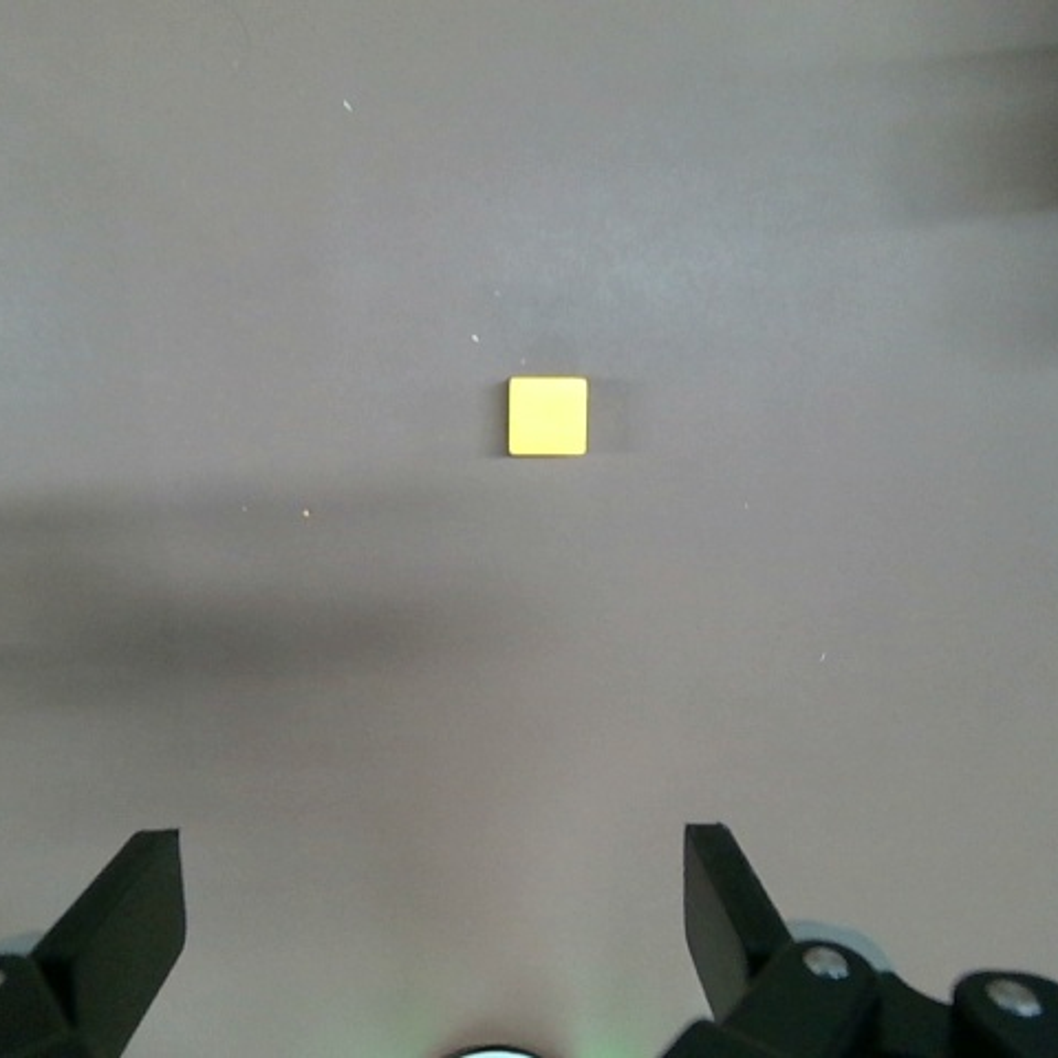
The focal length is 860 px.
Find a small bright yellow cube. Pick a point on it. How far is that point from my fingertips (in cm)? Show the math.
Where the fingertips would meet: at (434, 843), depth ≈ 16.4 cm
Small bright yellow cube: at (545, 406), depth ≈ 54.8 cm
Forward = object depth - fingertip depth = 54.8 - 16.4 = 38.4 cm
Right of the fingertips ≈ 4.6 cm
Down from the fingertips ≈ -14.0 cm
Total distance = √(forward² + right² + down²) = √(38.4² + 4.6² + (-14.0)²) = 41.1 cm
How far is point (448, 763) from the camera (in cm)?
65.0
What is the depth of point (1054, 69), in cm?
54.3
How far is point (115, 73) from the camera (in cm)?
55.7
